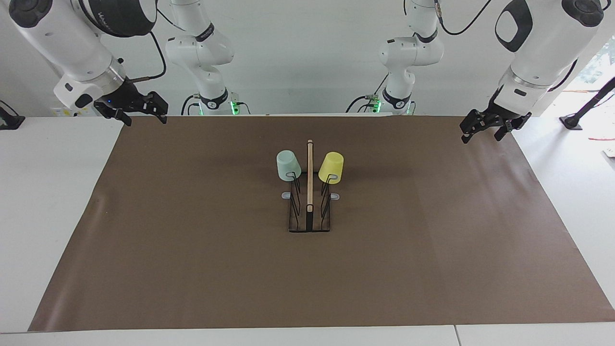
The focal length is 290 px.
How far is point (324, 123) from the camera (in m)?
1.226
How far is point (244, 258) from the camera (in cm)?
89.3
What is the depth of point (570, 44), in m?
0.499
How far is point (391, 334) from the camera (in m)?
0.777
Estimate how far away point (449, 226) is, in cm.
96.1
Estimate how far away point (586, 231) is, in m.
0.968
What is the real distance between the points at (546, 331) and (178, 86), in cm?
202.5
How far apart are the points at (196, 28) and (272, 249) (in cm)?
78.8
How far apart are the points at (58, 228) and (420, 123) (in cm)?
134.7
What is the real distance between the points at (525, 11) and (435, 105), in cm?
157.9
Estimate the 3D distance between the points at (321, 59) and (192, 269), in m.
1.359
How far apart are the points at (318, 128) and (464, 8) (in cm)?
106.1
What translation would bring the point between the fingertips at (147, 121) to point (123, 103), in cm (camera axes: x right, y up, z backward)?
2.0, 1.6, 13.1
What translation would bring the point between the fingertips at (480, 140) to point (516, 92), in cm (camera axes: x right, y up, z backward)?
-4.1, 7.2, 19.3
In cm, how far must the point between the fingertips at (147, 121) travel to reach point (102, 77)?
21.5
